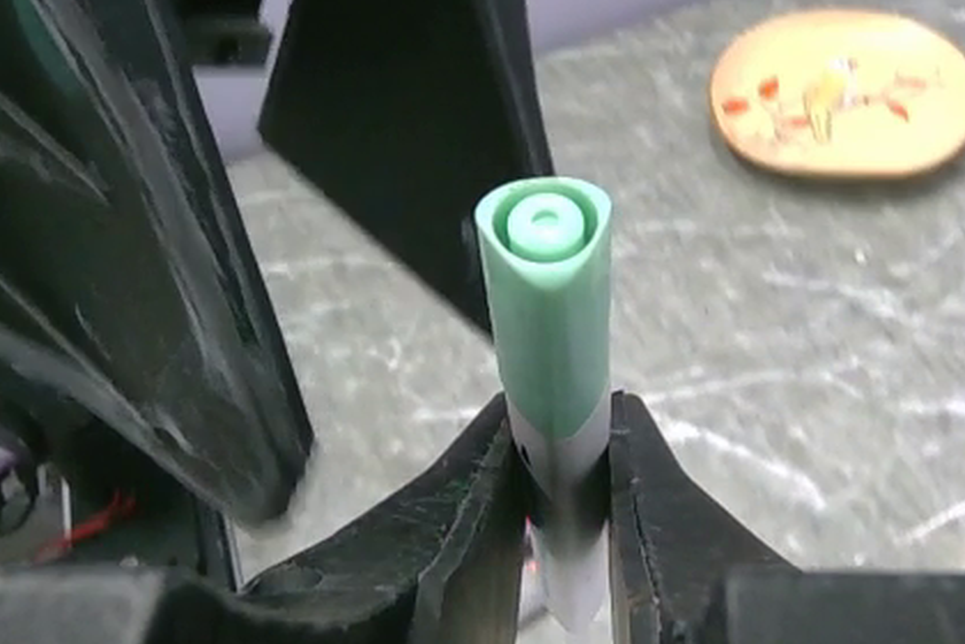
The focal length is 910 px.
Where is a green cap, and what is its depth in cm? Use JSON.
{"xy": [543, 226], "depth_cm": 8.1}
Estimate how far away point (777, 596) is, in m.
0.033
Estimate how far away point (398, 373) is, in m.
0.584
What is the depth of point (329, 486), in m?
0.536
